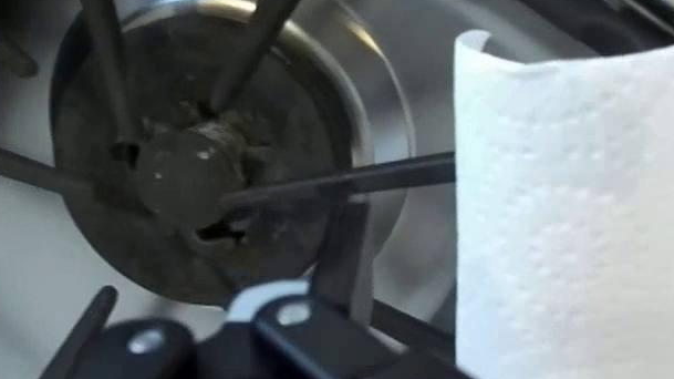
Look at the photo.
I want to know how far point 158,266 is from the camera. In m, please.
0.338m.

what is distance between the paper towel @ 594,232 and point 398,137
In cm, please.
13.6cm.

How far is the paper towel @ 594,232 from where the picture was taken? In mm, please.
202mm.

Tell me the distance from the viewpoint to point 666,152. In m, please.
0.191m.

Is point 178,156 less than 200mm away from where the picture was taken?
No.

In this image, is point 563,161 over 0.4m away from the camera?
No.

